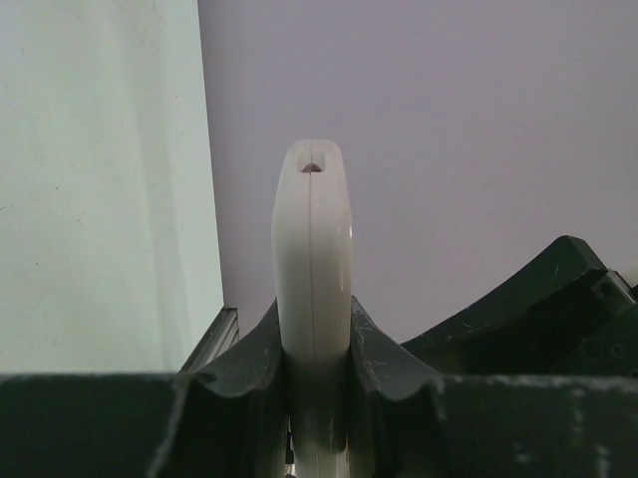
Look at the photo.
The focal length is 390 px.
Distance from camera: which is greater, the spot at [75, 365] or the spot at [308, 280]?
[A] the spot at [308, 280]
[B] the spot at [75, 365]

B

Looking at this photo, what's the depth of the spot at [264, 383]?
[A] 0.073 m
[B] 0.043 m

A

Checking: how far is the spot at [285, 56] from my camera right now?
[A] 1.065 m
[B] 0.435 m
[C] 0.681 m
[D] 1.666 m

C

Work out which of the spot at [57, 356] and the spot at [242, 95] is closer to the camera.
[A] the spot at [57, 356]
[B] the spot at [242, 95]

A

What's the distance from my viewpoint to the spot at [432, 22]?
[A] 0.365 m
[B] 1.211 m
[C] 0.665 m

C

What is the direct line distance between the spot at [308, 280] and the spot at [75, 365]?
[A] 0.280 m
[B] 0.400 m

A

